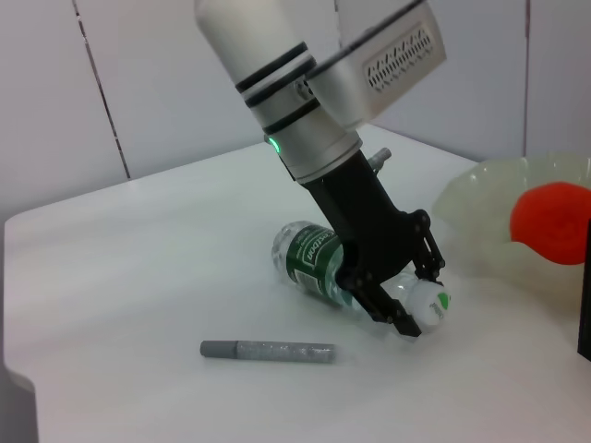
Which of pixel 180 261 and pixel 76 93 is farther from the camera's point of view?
pixel 76 93

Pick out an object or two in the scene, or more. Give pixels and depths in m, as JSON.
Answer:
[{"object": "orange", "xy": [555, 221], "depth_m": 0.488}, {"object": "pale fruit plate", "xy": [490, 208], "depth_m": 0.586}]

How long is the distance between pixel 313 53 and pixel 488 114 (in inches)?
13.91

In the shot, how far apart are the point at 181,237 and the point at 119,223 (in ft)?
0.387

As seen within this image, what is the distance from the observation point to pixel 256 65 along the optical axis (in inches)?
13.74

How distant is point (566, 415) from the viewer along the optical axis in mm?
364

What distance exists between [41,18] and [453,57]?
565 mm

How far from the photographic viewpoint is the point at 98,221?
30.29 inches

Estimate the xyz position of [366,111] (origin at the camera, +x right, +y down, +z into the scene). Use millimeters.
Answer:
(37, -65, 323)

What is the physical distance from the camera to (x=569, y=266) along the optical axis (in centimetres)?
43.3

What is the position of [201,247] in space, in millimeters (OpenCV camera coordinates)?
(-117, 29, 653)

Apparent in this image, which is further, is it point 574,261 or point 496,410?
point 574,261

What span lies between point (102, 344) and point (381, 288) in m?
0.268

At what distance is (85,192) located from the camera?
0.891m

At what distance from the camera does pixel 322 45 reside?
952 mm

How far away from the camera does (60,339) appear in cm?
52.9

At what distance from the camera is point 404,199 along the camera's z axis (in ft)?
2.255

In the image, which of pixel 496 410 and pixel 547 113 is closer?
pixel 496 410
